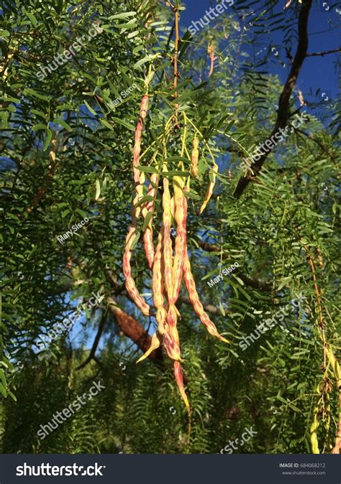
the hanging seed pod cluster max extent: 31cm.
the pink striped pod seen at [136, 214] actual length: 17cm.
the pink striped pod seen at [136, 214] distance to camera: 64cm.
